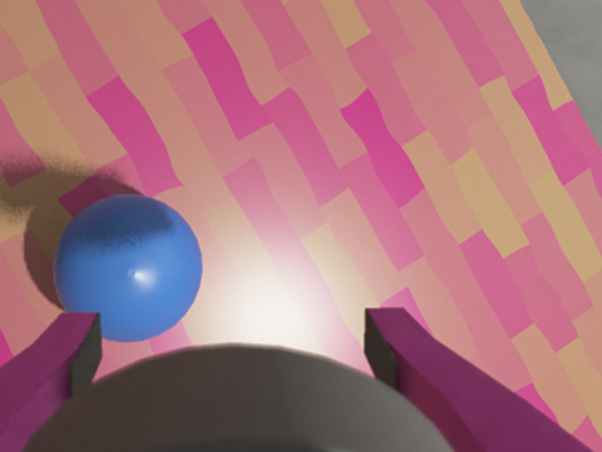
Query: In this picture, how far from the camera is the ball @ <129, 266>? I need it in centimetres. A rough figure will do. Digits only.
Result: 27
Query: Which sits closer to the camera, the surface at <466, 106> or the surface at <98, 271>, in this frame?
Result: surface at <98, 271>
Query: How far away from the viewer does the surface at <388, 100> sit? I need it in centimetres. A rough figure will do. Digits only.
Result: 37
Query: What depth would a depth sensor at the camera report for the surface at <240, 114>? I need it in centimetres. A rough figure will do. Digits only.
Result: 35
